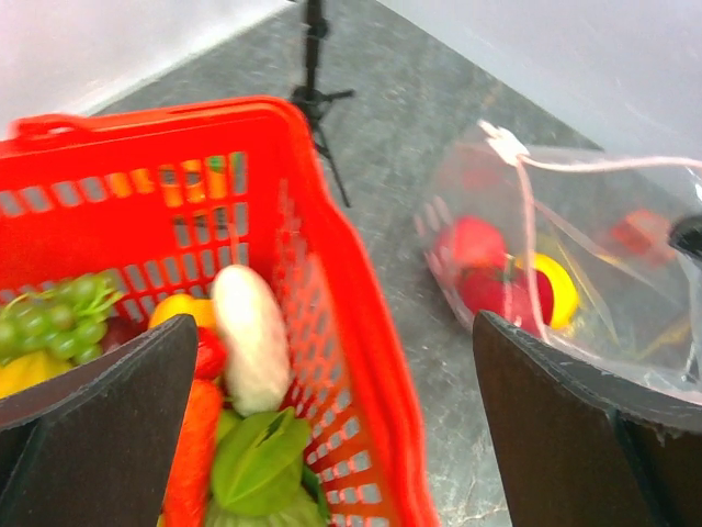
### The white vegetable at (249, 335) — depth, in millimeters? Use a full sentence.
The estimated depth of the white vegetable at (249, 335) from the camera is 358 mm.

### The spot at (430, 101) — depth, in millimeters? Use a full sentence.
The estimated depth of the spot at (430, 101) from the camera is 649 mm.

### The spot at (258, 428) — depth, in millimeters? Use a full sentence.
The estimated depth of the spot at (258, 428) from the camera is 337 mm.

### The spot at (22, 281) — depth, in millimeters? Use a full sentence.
The estimated depth of the spot at (22, 281) from the camera is 342 mm.

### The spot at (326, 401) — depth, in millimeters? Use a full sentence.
The estimated depth of the spot at (326, 401) from the camera is 293 mm.

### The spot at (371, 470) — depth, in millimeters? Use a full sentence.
The estimated depth of the spot at (371, 470) from the camera is 229 mm.

